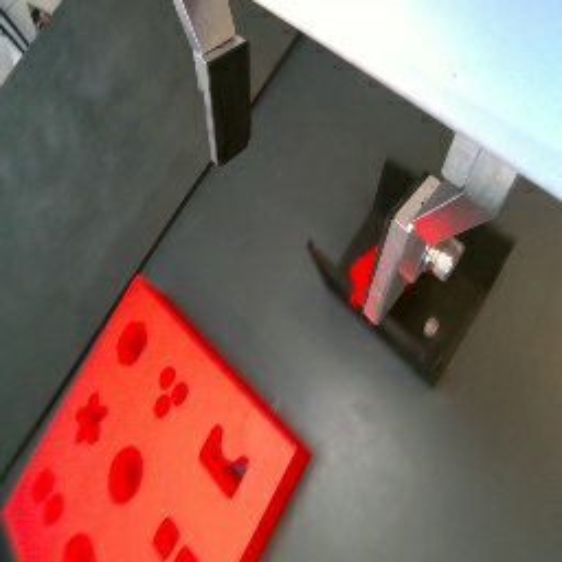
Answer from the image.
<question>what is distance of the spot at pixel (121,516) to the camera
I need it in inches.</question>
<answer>In camera coordinates, the spot at pixel (121,516) has a depth of 12.0 inches.</answer>
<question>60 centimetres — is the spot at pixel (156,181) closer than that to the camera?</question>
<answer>yes</answer>
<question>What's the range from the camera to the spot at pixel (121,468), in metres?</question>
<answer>From where the picture was taken, the spot at pixel (121,468) is about 0.331 metres away.</answer>
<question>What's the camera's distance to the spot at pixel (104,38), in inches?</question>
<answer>In camera coordinates, the spot at pixel (104,38) has a depth of 15.5 inches.</answer>
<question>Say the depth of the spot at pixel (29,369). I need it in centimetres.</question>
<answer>Measured from the camera, the spot at pixel (29,369) is 42.3 centimetres away.</answer>
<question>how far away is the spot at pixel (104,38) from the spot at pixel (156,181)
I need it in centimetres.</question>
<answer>The distance of the spot at pixel (156,181) from the spot at pixel (104,38) is about 13.2 centimetres.</answer>
